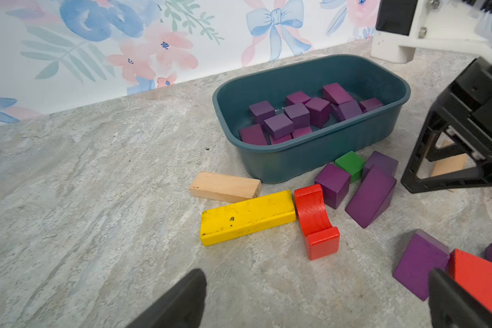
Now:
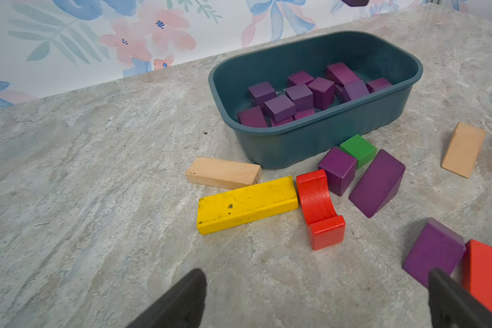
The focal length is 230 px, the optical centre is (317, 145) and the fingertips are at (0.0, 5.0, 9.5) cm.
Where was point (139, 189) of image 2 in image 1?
[143, 202]
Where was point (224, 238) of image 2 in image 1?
[225, 249]
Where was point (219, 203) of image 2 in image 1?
[221, 215]
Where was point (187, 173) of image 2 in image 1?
[190, 187]
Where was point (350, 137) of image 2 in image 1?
[345, 154]
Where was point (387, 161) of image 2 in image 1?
[379, 176]
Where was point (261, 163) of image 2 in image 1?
[261, 178]
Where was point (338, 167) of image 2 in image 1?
[333, 182]
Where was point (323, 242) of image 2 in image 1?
[319, 252]
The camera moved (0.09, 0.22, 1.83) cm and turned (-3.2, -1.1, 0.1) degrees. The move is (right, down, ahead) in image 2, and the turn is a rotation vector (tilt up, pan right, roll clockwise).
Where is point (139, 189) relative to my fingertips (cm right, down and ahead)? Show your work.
Same point in image 1: (143, 202)
Lens distortion: small
With the camera's turn undone = (143, 202) rotated by (3.2, 1.1, -0.1) degrees = (152, 188)
Disparity in x = 152 - 139 = 13 px
Pixels from centre = 152 - 317 = -165 px
Depth = (focal length * move right - pixels from centre * move ahead) / disparity = (230 * 0.09 - (-165) * 1.83) / 13 = (20.7 - (-301.95)) / 13 = 322.65 / 13 = 24.8 cm
Right of the camera ≈ -19.3 cm
Down from the camera ≈ 4.4 cm
Offset = (right, down, depth) - fingertips = (-19.3, 4.4, 24.8) - (0.0, 5.0, 9.5) = (-19.3, -0.6, 15.3) cm
Between the fingers? no
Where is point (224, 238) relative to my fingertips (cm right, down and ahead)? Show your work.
Same point in image 1: (225, 249)
Lens distortion: small
With the camera's turn undone = (225, 249) rotated by (3.2, 1.1, -0.1) degrees = (232, 233)
Disparity in x = 232 - 224 = 8 px, too small to triangulate
Depth by eye ≈ 20.5 cm
Right of the camera ≈ -8.3 cm
Down from the camera ≈ 7.7 cm
Offset = (right, down, depth) - fingertips = (-8.3, 7.7, 20.5) - (0.0, 5.0, 9.5) = (-8.3, 2.7, 11.0) cm
Between the fingers? no
